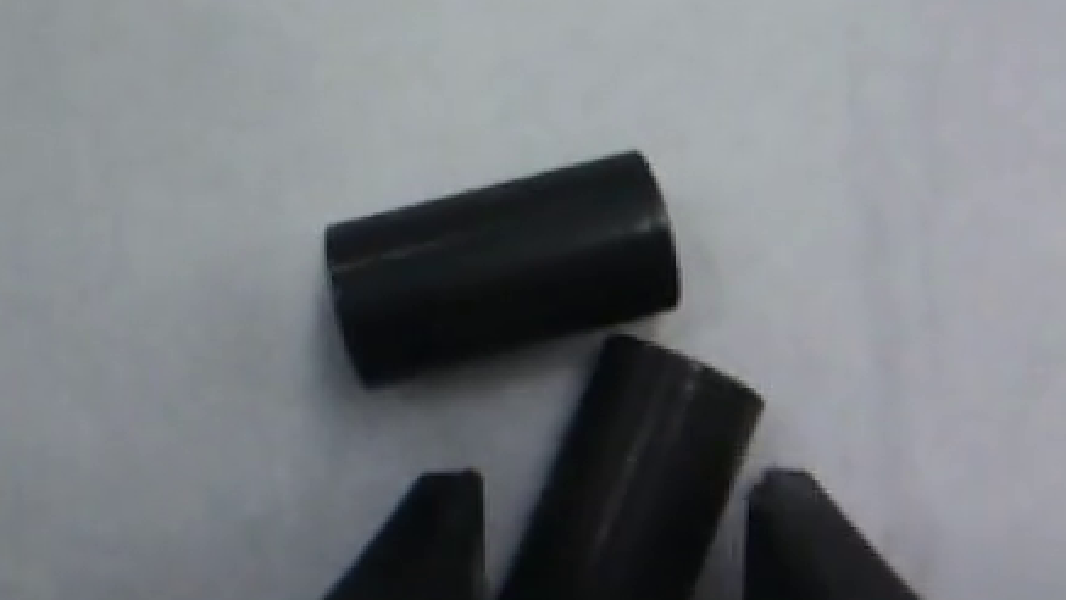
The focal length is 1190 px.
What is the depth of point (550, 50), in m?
0.14
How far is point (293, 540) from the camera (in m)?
0.13
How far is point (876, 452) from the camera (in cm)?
13.9
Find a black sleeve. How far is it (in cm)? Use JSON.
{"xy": [623, 532], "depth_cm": 11.9}
